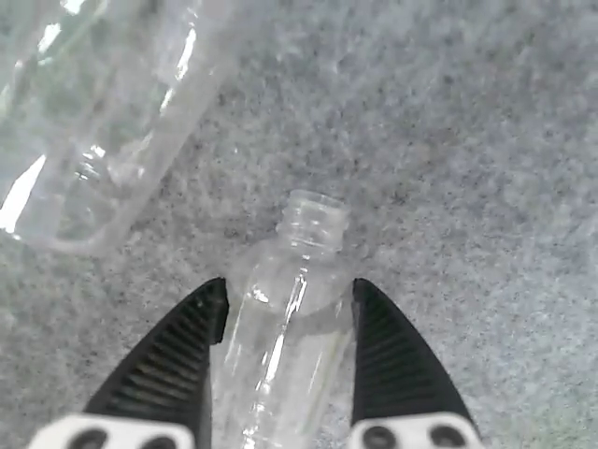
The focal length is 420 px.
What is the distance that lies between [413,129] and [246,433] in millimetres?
127

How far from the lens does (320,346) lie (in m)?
0.158

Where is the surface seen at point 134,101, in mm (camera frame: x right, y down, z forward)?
(-50, -36, 123)

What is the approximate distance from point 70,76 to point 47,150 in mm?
23

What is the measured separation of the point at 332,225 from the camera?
0.141m

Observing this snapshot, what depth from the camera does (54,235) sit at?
13.4cm

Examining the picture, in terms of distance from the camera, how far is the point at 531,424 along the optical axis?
0.181 metres

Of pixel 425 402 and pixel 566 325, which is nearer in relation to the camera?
pixel 425 402

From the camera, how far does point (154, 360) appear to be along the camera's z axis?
0.301 ft

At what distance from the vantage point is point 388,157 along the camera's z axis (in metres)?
0.135

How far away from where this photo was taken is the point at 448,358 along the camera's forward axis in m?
0.164

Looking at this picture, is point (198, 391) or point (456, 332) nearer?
point (198, 391)

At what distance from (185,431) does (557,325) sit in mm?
149

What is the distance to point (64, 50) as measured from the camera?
4.60 inches

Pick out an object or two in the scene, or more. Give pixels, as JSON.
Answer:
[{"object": "uncapped clear bottle", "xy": [280, 346]}]

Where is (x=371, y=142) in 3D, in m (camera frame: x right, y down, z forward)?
(0.020, -0.026, 0.133)

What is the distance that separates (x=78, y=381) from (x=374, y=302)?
0.372 feet
